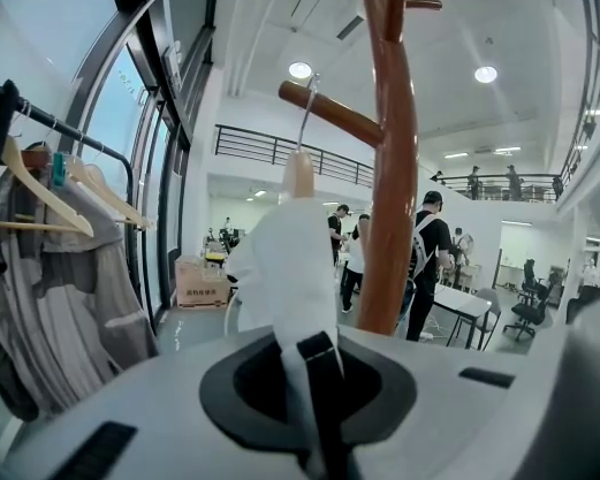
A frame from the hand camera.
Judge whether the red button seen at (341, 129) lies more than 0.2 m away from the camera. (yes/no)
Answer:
I don't see the red button anywhere in the frame.
